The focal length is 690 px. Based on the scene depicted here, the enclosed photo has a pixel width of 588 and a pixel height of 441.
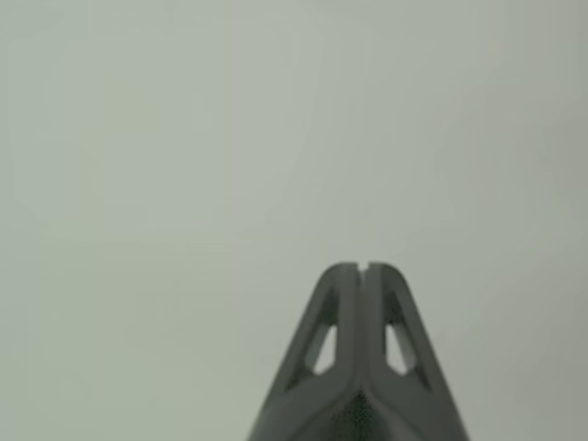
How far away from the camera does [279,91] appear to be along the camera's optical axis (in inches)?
22.11

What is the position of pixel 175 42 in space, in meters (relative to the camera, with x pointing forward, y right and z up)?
(0.549, -0.093, 0.139)

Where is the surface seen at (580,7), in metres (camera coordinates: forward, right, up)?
(0.518, 0.224, 0.168)

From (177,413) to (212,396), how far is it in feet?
0.144

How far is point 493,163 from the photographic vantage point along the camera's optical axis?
576mm

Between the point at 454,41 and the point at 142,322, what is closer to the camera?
the point at 454,41

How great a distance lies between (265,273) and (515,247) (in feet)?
0.767

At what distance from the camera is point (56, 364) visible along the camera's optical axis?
27.25 inches

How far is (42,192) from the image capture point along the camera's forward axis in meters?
0.612

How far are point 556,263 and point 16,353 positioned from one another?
0.528 m

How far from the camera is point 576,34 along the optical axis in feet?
1.728

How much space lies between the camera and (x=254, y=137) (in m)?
0.580

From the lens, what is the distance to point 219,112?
0.572 meters

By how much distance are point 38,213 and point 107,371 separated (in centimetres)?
17.7

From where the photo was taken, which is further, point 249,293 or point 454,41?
point 249,293

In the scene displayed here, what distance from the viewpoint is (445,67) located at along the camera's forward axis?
544 mm

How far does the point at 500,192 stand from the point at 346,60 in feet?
0.585

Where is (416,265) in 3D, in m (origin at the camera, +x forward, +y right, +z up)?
(0.622, 0.112, -0.042)

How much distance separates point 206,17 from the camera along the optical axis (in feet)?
1.771

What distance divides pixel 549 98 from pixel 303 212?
0.232 metres

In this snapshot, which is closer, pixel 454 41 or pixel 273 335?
pixel 454 41
